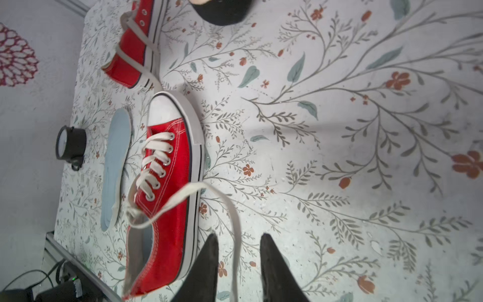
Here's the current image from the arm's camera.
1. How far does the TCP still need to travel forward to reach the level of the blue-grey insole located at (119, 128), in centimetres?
28.0 centimetres.
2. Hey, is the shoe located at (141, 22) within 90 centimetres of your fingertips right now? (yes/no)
Yes
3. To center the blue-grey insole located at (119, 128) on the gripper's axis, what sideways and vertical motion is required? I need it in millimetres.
Shift 262 millimetres to the left and 40 millimetres down.
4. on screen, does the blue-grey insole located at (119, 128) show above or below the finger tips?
In the photo, the blue-grey insole located at (119, 128) is above the finger tips.
